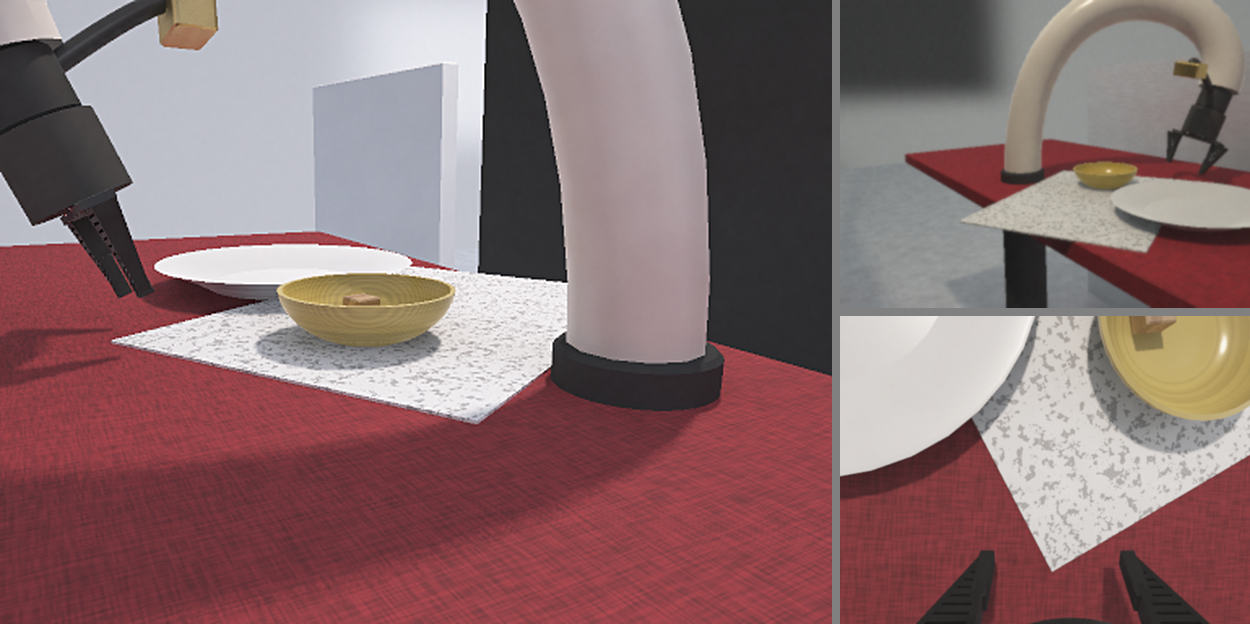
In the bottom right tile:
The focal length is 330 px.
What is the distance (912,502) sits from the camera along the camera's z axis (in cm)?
18.4

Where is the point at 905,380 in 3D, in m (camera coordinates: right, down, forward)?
(-0.073, -0.047, 0.170)

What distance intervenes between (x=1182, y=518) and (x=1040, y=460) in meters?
0.103

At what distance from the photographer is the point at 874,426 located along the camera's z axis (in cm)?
16.3

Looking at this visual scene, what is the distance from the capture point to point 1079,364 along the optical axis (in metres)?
0.197

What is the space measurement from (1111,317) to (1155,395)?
52 millimetres

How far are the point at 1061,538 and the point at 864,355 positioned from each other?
0.490 ft

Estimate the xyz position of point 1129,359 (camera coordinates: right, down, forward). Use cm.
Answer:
(5.1, -6.7, 19.6)

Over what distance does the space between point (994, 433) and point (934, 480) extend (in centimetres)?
4.3

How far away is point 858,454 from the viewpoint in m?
0.158

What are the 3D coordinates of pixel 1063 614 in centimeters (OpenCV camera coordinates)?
(1.1, 8.8, 20.6)

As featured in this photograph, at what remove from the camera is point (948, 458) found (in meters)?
0.187

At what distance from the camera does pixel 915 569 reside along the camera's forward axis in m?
0.187

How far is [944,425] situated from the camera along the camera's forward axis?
0.163 meters

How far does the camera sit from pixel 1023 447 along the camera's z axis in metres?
0.193

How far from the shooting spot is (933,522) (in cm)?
18.7
